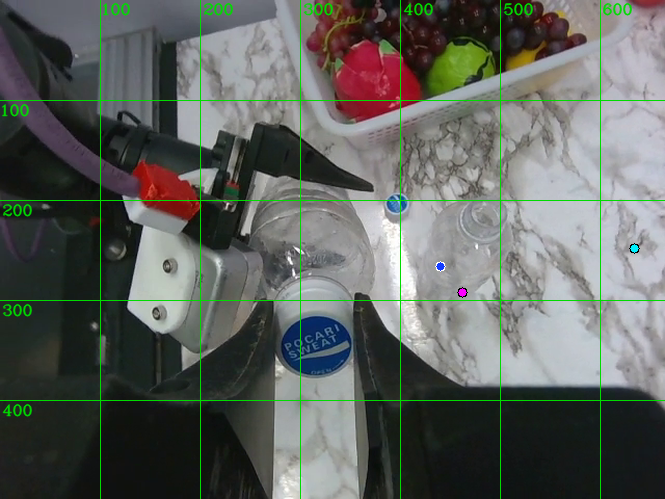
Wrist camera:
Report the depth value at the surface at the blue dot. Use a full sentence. Seen from the camera, the surface at the blue dot lies at a depth of 34.2 centimeters.
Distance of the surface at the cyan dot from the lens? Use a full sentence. The surface at the cyan dot appears at a camera distance of 44.9 centimeters.
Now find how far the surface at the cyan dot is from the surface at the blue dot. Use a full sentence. The segment joining the surface at the blue dot and the surface at the cyan dot has a length of 26.8 centimeters.
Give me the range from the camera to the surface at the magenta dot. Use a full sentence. The surface at the magenta dot lies at roughly 37.8 centimeters from the camera.
